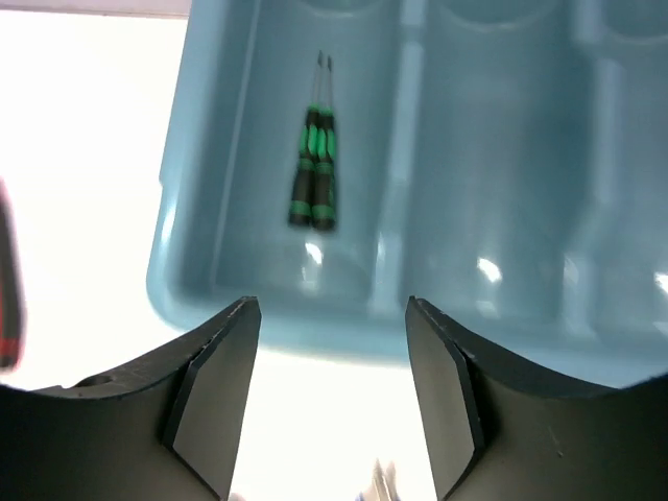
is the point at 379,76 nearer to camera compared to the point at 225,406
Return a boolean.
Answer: False
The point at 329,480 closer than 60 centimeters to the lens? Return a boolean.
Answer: True
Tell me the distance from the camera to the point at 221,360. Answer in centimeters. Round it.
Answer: 10 centimeters
